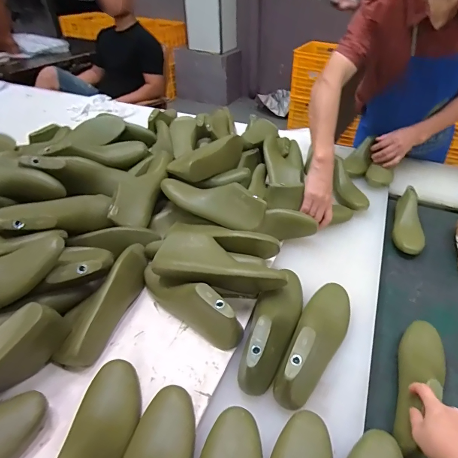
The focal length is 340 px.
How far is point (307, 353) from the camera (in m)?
0.521
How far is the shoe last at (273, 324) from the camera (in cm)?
57.8
